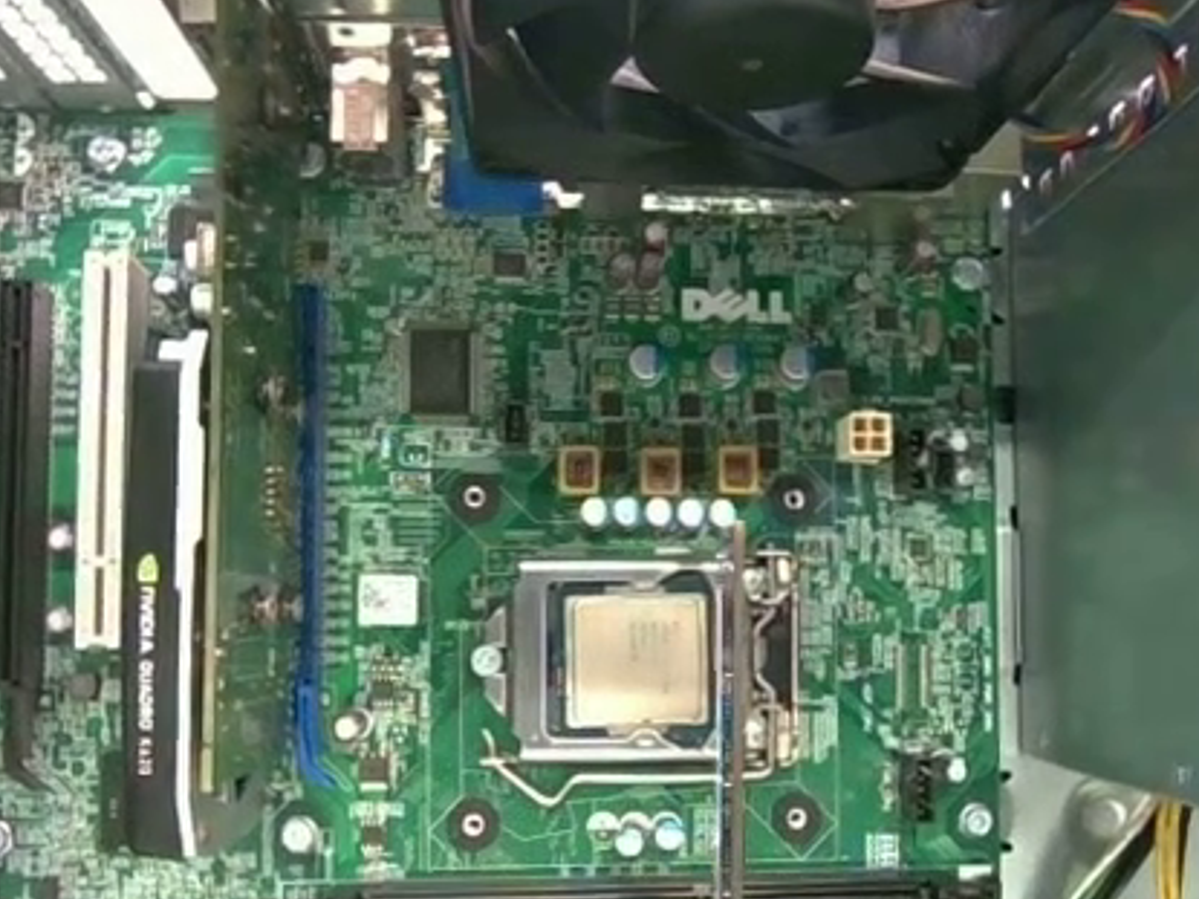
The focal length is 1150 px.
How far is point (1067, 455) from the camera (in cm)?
25.9
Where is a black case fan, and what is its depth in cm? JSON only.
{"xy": [827, 27], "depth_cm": 16.8}
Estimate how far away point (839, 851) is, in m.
0.271
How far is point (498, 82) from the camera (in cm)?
19.0
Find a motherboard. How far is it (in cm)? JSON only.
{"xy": [455, 556], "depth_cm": 26.5}
